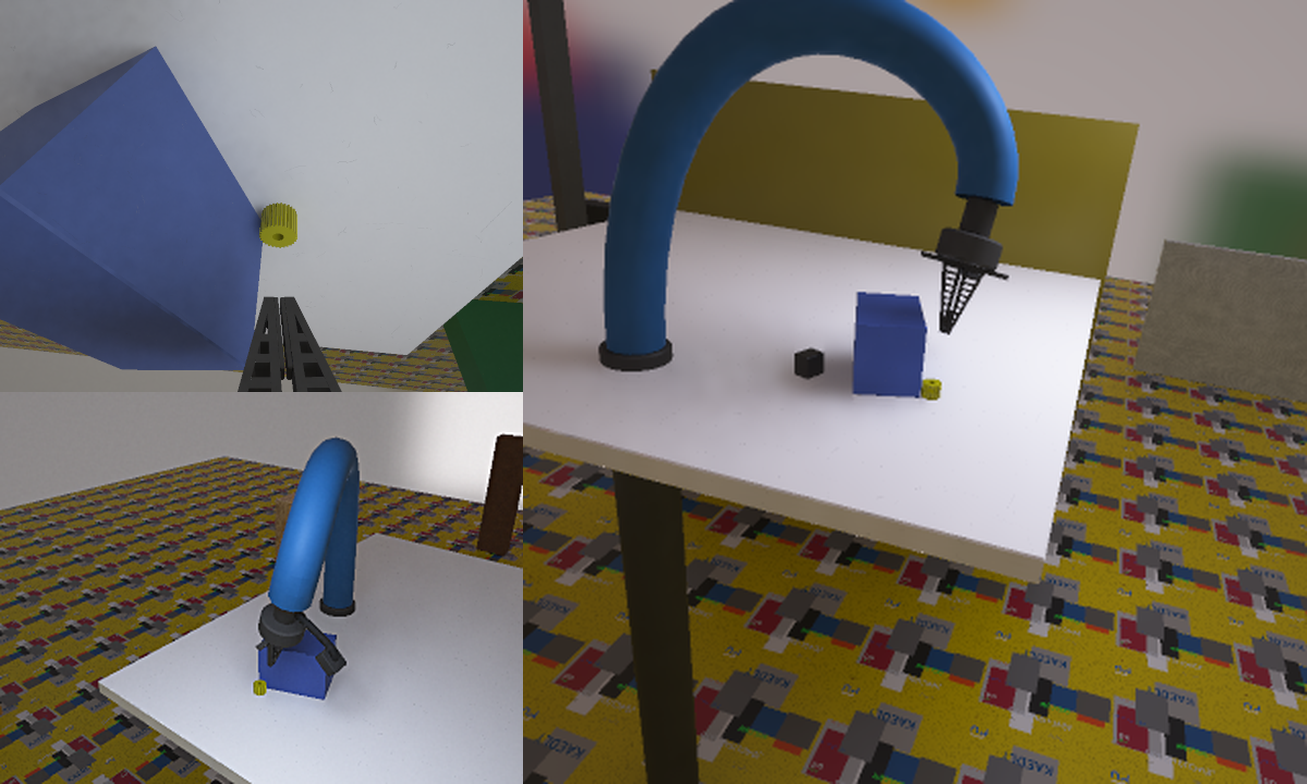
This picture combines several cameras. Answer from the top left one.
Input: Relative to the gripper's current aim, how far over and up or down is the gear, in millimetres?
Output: 6 mm right, 2 mm up
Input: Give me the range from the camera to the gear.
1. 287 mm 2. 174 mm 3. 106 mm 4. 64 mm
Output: 2.
